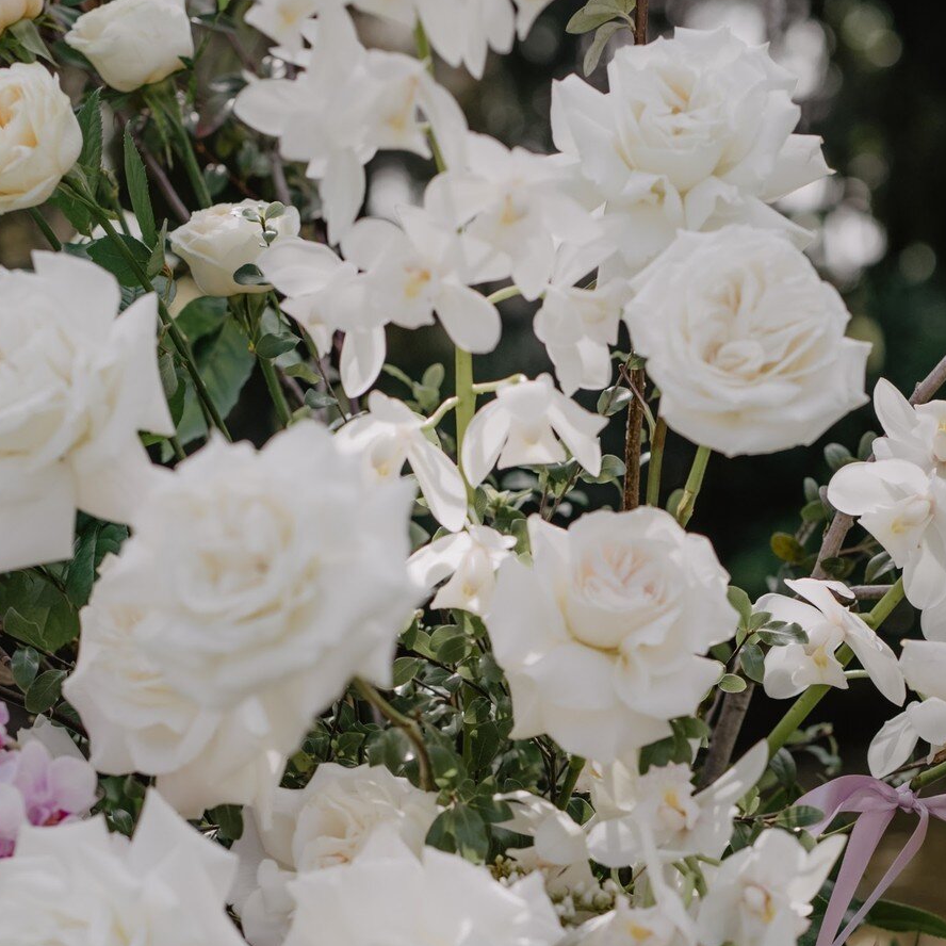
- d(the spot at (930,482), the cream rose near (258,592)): 28.6 centimeters
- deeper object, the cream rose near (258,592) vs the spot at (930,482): the spot at (930,482)
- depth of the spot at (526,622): 94.8 centimeters
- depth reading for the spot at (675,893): 97.5 centimeters
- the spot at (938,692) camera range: 100.8 centimeters
